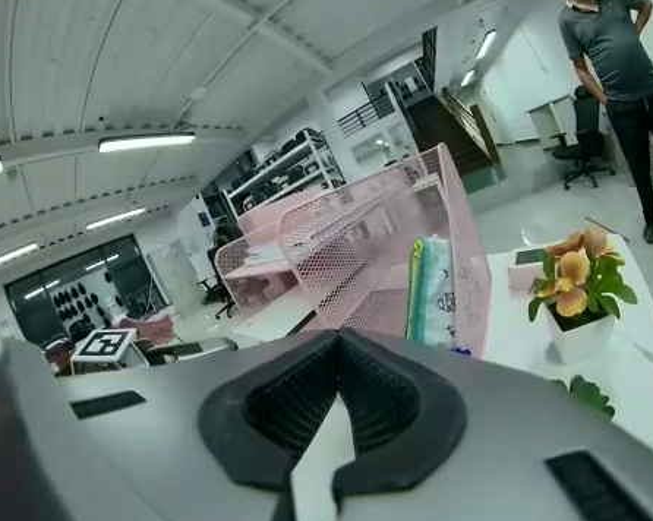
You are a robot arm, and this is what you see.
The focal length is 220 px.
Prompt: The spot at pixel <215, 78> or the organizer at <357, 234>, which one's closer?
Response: The organizer at <357, 234>

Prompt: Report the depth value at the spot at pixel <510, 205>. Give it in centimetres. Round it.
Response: About 221 centimetres

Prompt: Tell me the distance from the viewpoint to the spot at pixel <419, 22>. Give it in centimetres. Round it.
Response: About 171 centimetres

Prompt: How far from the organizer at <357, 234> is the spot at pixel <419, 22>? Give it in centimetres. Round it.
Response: About 357 centimetres

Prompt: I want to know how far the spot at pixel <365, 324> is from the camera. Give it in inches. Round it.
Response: About 10 inches

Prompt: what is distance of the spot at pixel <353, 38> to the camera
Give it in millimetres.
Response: About 2018 millimetres

